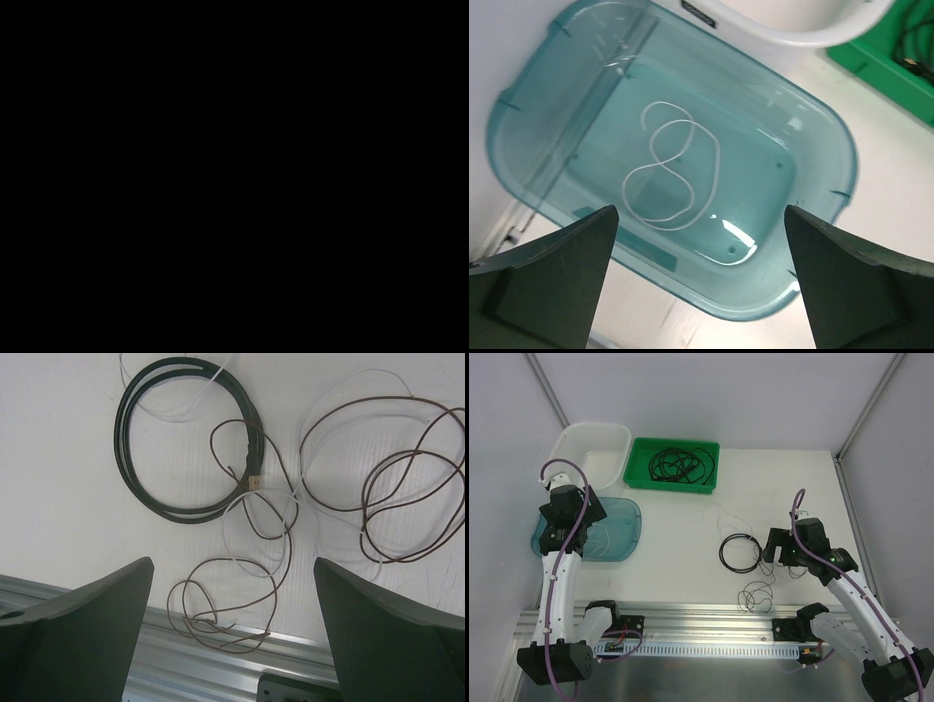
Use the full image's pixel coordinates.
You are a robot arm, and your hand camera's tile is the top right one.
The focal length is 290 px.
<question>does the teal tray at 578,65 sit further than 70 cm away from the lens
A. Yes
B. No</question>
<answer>B.</answer>
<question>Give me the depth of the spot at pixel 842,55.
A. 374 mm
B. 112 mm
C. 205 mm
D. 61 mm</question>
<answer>A.</answer>
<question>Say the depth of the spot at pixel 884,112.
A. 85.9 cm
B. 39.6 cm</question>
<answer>B.</answer>
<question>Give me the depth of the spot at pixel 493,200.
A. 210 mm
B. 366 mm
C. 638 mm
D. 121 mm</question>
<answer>B.</answer>
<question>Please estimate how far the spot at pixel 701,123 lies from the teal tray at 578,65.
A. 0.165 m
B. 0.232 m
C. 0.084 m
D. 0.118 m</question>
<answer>A.</answer>
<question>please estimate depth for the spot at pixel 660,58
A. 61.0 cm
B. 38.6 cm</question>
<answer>B.</answer>
